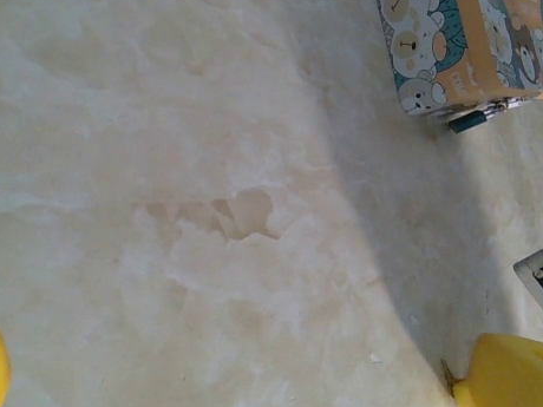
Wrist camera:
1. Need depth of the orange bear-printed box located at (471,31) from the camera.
approx. 31 cm
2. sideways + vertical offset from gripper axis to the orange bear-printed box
16 cm right, 3 cm up
